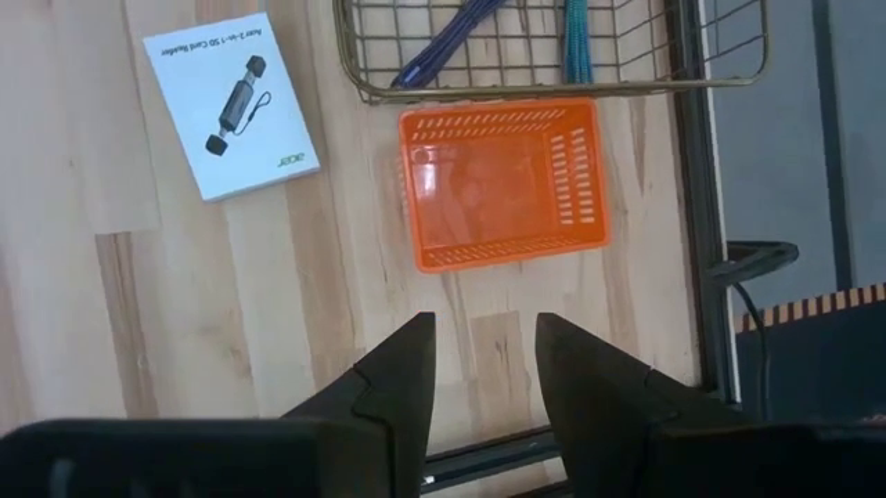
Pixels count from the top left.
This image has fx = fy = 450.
Q: Distance, please: fingertips to the orange bin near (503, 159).
A: Looks like 29.2 centimetres.
